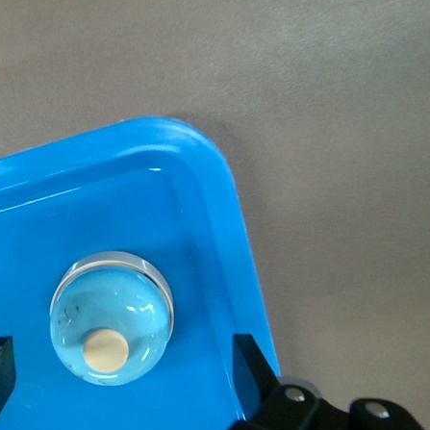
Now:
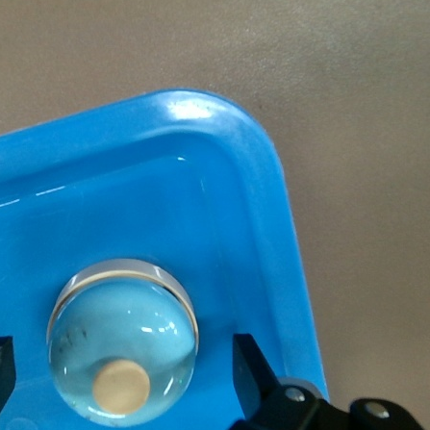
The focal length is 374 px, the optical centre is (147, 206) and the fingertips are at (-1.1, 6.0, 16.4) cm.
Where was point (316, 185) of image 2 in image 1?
[272, 190]
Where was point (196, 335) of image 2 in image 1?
[173, 315]
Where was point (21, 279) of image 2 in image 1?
[30, 267]
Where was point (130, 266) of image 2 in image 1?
[117, 257]
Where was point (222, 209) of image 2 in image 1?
[192, 211]
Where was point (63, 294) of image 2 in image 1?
[63, 279]
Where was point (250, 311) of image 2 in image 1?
[216, 294]
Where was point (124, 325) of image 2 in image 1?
[110, 302]
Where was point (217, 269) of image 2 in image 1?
[190, 261]
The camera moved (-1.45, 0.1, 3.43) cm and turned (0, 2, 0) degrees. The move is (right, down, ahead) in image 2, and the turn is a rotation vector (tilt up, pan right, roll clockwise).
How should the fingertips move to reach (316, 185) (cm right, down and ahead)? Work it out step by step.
Same point in image 1: (272, 190)
Lens distortion: small
Without the rotation = (272, 190) rotated by (0, -2, 0) degrees = (258, 190)
Parallax in x = 258 - 316 = -58 px
Pixels from centre = 258 - 147 = 111 px
Depth = (focal length × move right - pixels from centre × move ahead) / parallax = (374 × (-1.45) - 111 × 3.43) / (-58) = (-542.3 - 380.73) / (-58) = -923.03 / (-58) = 15.9 cm
Right of the camera = (x - centre x) × depth / focal length = (316 - 147) × 15.9 / 374 = 7.2 cm
Down from the camera = (y - centre y) × depth / focal length = (185 - 206) × 15.9 / 374 = -0.9 cm
Offset = (right, down, depth) - fingertips = (7.2, -0.9, 15.9) - (-1.1, 6.0, 16.4) = (8.3, -6.9, -0.5) cm
Is that point where the fingertips would close? no
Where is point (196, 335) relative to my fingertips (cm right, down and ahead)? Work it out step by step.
Same point in image 1: (173, 315)
Lens distortion: small
Without the rotation = (173, 315) rotated by (0, -2, 0) degrees = (160, 315)
Parallax in x = 160 - 196 = -36 px
Pixels from centre = 160 - 147 = 13 px
Depth = (focal length × move right - pixels from centre × move ahead) / parallax = (374 × (-1.45) - 13 × 3.43) / (-36) = (-542.3 - 44.59) / (-36) = -586.89 / (-36) = 16.3 cm
Right of the camera = (x - centre x) × depth / focal length = (196 - 147) × 16.3 / 374 = 2.1 cm
Down from the camera = (y - centre y) × depth / focal length = (335 - 206) × 16.3 / 374 = 5.6 cm
Offset = (right, down, depth) - fingertips = (2.1, 5.6, 16.3) - (-1.1, 6.0, 16.4) = (3.2, -0.4, -0.1) cm
Is that point where the fingertips would close? maybe
